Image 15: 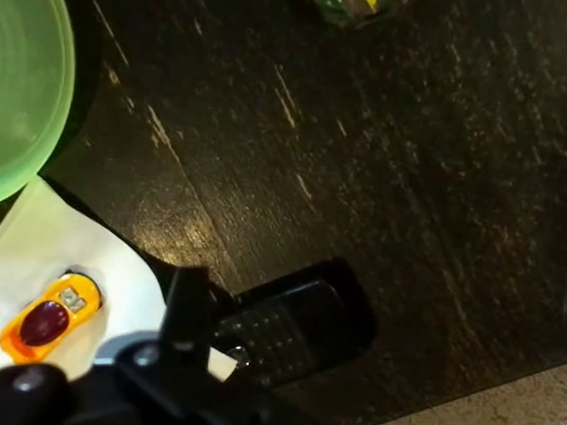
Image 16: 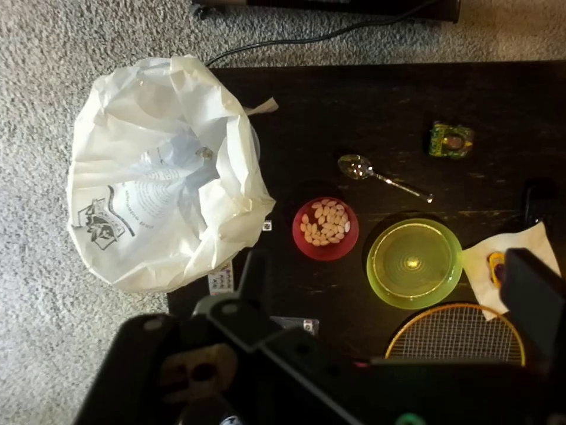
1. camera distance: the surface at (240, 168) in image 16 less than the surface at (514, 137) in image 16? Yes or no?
yes
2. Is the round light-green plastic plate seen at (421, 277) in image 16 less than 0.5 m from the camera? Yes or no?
no
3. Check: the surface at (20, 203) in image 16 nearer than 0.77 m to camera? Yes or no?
no
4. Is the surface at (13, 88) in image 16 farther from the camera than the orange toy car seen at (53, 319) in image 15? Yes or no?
yes
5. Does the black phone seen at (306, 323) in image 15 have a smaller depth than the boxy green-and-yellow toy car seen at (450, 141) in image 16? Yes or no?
yes
